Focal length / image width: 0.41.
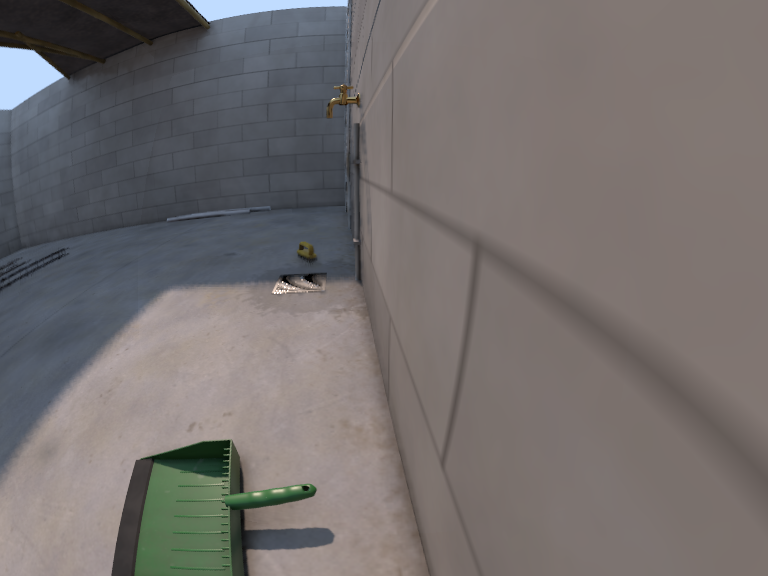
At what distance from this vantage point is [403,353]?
41.4 centimetres

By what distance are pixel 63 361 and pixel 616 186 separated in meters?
1.209

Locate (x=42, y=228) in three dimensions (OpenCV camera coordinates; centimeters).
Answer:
(-521.1, -90.8, 266.2)

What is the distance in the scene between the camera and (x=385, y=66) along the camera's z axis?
43.1 cm

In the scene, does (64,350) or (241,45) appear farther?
(241,45)

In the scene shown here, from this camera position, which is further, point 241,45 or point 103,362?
point 241,45

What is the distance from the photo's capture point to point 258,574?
26.0 centimetres

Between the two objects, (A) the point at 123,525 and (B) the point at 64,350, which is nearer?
(A) the point at 123,525

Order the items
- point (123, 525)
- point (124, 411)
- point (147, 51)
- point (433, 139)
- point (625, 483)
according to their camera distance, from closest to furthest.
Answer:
point (625, 483), point (433, 139), point (123, 525), point (124, 411), point (147, 51)

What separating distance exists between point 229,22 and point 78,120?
2441mm

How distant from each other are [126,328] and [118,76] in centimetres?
395.1

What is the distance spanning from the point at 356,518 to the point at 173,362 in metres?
0.616

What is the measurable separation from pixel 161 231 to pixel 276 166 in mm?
1403

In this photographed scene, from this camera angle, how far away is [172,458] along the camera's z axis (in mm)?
406

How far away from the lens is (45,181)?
243.8 centimetres

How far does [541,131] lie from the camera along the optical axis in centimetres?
10.1

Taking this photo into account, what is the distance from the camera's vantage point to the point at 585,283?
8.8cm

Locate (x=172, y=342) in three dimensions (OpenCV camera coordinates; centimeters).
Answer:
(-61.8, 15.9, 76.4)

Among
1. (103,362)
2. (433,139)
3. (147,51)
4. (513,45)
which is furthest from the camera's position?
(147,51)

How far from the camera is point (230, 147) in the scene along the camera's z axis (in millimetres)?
2937

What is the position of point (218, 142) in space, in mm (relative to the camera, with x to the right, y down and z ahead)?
(-1835, -1613, 2888)

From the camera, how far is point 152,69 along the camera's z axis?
7.704ft

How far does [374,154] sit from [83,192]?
181.81 inches
